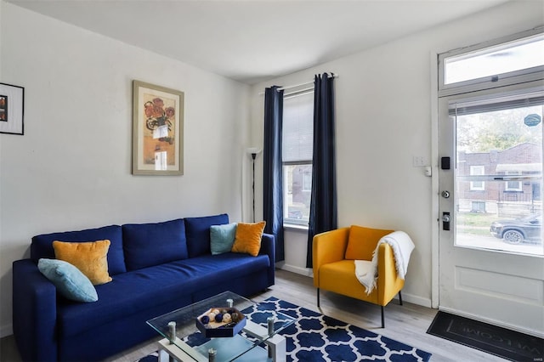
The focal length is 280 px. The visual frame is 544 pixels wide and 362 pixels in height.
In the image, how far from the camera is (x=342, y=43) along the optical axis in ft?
10.2

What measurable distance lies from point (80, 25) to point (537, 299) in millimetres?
4709

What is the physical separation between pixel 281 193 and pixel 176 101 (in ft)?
6.00

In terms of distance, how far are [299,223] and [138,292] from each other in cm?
231

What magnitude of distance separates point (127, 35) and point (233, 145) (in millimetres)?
1865

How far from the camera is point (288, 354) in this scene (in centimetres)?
207

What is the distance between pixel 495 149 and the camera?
2.49m

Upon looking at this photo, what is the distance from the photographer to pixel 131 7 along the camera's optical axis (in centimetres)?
246

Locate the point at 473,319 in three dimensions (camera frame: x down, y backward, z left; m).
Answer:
(1.24, -2.54, -1.80)

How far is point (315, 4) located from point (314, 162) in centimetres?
173

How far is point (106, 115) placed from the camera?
9.67 ft

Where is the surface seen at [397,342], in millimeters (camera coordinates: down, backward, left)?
(1256, -2201, -973)

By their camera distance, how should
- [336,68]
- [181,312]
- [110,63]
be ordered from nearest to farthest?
[181,312] < [110,63] < [336,68]

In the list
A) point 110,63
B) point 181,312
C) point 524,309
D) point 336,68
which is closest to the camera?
point 181,312

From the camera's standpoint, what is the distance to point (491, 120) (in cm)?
252

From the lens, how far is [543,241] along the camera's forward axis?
2.27m

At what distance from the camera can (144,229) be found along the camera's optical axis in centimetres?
290

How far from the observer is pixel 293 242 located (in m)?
3.95

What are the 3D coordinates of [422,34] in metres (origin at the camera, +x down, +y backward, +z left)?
(-1.49, -2.88, -1.53)

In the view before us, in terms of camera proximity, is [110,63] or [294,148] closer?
[110,63]

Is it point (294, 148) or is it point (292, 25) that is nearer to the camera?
point (292, 25)

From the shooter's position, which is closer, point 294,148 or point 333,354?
point 333,354

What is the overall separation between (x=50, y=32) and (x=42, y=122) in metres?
0.83
